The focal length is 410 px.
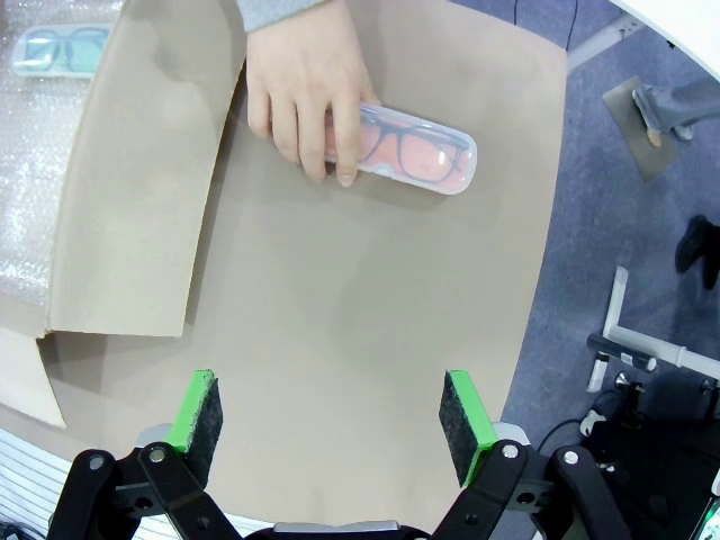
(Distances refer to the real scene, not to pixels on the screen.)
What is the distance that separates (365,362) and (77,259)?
0.276m

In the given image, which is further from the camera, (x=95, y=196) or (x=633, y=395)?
(x=633, y=395)

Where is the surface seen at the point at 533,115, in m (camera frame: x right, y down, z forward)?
(0.186, -0.174, 0.386)

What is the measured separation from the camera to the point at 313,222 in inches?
14.61

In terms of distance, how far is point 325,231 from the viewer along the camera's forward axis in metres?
0.373

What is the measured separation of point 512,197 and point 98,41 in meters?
0.456

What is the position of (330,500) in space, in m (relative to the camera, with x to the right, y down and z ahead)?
(-0.033, 0.243, 0.397)

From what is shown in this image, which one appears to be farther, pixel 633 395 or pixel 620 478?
pixel 633 395

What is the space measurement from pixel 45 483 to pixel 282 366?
1.235 feet

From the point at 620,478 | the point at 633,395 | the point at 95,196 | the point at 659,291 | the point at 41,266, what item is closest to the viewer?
the point at 95,196

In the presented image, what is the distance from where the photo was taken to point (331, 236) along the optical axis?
37.4cm

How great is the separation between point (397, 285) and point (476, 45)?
0.886 ft

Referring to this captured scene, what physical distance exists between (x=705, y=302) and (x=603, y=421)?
33.69 inches

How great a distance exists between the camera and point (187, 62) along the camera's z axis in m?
0.293

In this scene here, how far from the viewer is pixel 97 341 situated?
35.8 cm

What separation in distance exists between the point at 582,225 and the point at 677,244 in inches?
23.41

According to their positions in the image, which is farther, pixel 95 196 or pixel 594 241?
pixel 594 241

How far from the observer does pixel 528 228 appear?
394mm

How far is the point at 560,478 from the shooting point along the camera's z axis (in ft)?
0.270

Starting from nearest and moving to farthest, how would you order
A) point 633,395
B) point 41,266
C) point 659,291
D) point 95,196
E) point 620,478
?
point 95,196
point 41,266
point 620,478
point 633,395
point 659,291

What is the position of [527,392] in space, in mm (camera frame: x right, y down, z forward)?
(621, 427, 1390)

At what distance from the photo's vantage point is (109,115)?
0.857 feet

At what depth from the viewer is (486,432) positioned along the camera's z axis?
0.103 metres
